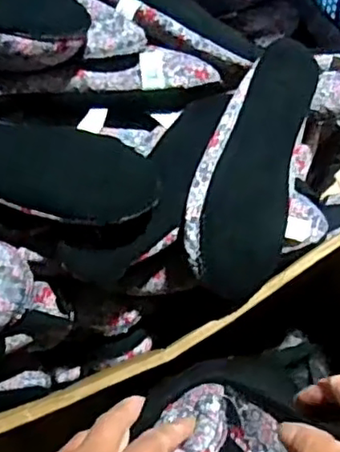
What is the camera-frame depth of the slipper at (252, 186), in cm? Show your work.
Edges: (283, 39), (229, 300)
Physical size parallel to the image plane ≈ 25.8 cm
Size in the image = √((283 - 229)² + (300 - 39)²) = 267 px
Focal length ≈ 640 px
Distance = focal length × physical size / size in the image = 640 × 25.8 / 267 = 61.8 cm
